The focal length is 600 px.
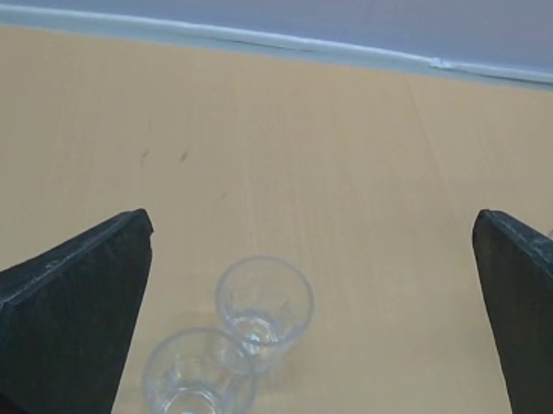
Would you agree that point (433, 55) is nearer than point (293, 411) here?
No

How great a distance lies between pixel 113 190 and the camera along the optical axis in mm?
500

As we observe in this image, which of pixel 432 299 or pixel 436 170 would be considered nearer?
pixel 432 299

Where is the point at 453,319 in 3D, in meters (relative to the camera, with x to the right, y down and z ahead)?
(0.146, 0.092, 0.486)

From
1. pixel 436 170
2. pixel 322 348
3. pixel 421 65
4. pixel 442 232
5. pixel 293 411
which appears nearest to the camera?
pixel 293 411

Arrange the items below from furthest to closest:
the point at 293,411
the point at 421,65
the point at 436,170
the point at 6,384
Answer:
1. the point at 421,65
2. the point at 436,170
3. the point at 293,411
4. the point at 6,384

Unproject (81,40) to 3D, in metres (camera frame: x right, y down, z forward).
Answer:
(-0.195, -0.168, 0.603)

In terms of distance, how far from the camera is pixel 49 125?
0.53 meters

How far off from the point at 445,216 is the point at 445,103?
6.69 inches

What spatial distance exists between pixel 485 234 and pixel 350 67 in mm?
547

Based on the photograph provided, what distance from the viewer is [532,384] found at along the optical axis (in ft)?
0.36

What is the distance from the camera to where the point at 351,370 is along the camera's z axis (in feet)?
1.45

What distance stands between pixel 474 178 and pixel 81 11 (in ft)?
1.48

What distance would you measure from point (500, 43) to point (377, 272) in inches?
15.43

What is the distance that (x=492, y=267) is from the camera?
0.14 meters

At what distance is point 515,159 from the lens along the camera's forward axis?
0.62 m

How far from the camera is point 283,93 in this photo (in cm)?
61.5

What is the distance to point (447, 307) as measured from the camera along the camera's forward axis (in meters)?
0.49

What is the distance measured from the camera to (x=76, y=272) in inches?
4.51

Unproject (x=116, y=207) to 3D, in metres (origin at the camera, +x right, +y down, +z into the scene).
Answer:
(-0.127, -0.001, 0.489)

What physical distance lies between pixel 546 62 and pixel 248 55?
403 millimetres

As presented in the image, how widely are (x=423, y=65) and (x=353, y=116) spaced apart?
157 mm
